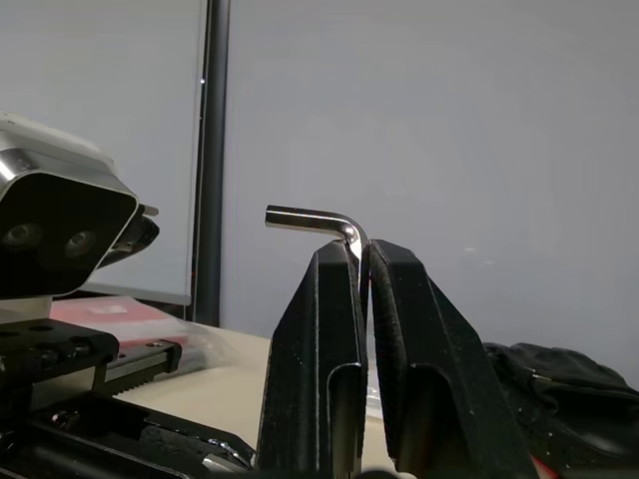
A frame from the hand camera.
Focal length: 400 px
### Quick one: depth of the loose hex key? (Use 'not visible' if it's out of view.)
~105mm

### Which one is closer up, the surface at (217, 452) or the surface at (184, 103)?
the surface at (217, 452)

